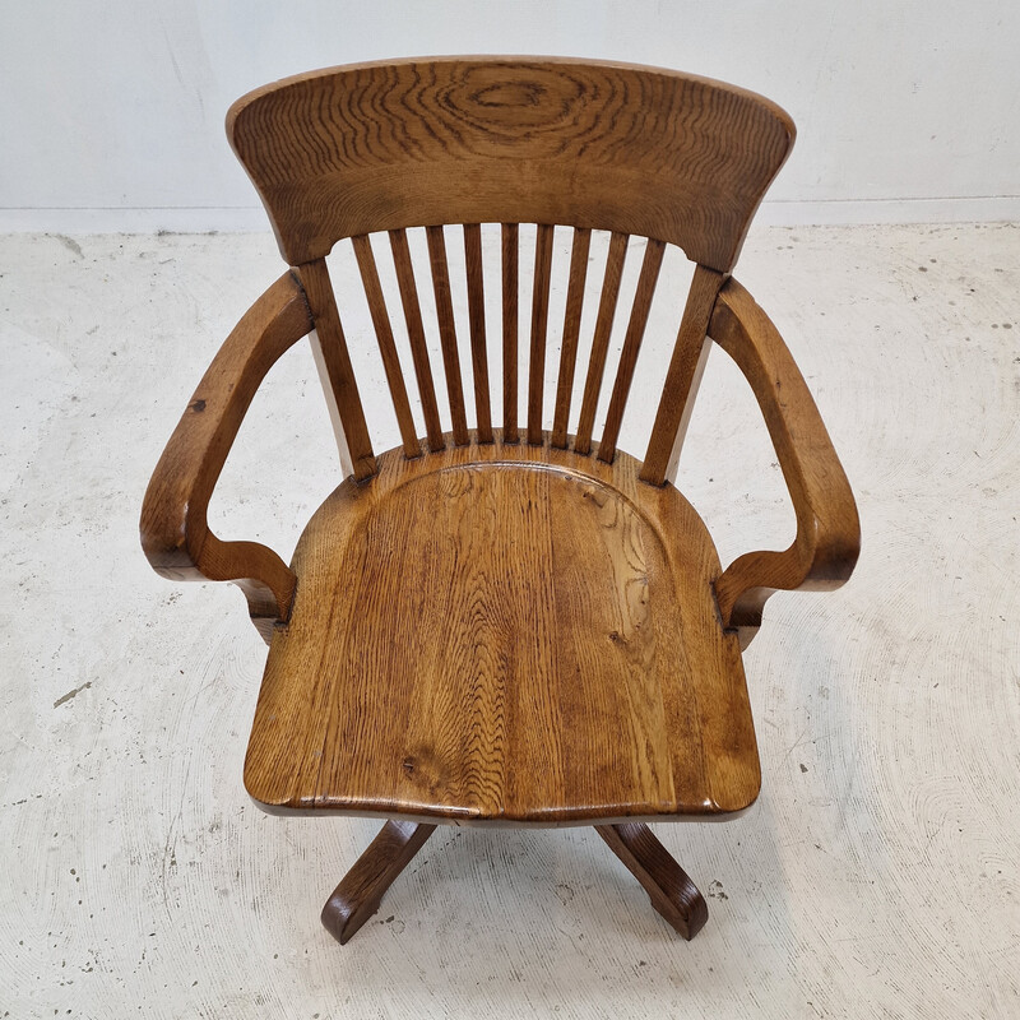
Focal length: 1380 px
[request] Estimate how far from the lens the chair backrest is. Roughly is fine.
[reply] roughly 140cm
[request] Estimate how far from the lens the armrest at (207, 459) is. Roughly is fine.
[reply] roughly 123cm
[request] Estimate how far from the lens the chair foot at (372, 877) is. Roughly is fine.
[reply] roughly 159cm
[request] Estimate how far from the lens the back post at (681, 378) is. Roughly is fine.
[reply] roughly 145cm
